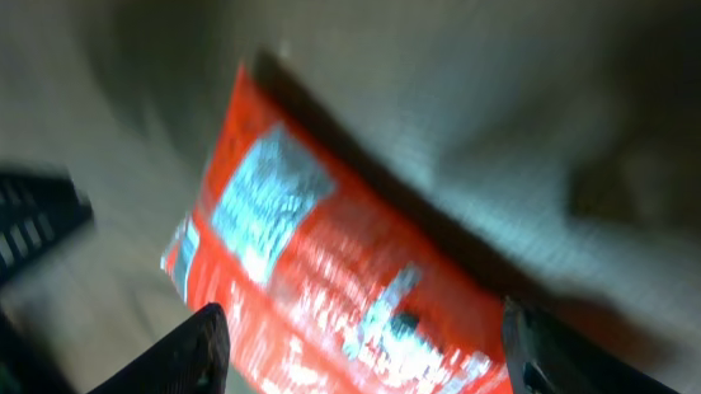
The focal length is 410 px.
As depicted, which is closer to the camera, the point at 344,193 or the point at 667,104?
the point at 667,104

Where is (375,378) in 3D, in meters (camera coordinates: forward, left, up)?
(0.130, -0.008, -0.056)

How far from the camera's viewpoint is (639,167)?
0.101m

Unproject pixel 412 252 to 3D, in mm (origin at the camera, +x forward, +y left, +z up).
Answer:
(130, -19, -17)

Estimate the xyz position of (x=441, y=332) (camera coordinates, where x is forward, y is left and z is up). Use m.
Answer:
(0.119, -0.026, -0.039)

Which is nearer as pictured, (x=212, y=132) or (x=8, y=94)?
(x=212, y=132)

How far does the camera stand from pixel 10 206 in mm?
168

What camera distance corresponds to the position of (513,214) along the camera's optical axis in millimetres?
120

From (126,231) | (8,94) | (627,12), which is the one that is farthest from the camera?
(8,94)

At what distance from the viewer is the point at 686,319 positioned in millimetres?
103

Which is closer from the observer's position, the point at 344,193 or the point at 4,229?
the point at 344,193

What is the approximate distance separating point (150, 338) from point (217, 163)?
0.537 feet

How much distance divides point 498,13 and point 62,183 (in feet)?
0.622

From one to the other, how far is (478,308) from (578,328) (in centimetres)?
2.8

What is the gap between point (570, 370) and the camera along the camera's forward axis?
66mm

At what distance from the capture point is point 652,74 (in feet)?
0.312

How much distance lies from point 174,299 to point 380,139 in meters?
0.164

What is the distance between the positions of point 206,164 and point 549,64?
147mm

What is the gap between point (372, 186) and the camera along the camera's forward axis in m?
0.145

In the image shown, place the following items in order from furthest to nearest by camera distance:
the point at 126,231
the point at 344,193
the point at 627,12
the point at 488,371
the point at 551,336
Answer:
the point at 126,231 → the point at 344,193 → the point at 488,371 → the point at 627,12 → the point at 551,336

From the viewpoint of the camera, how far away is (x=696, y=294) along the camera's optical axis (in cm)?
10.1

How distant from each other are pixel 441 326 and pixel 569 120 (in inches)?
2.63

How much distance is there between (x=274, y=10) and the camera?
15.0cm
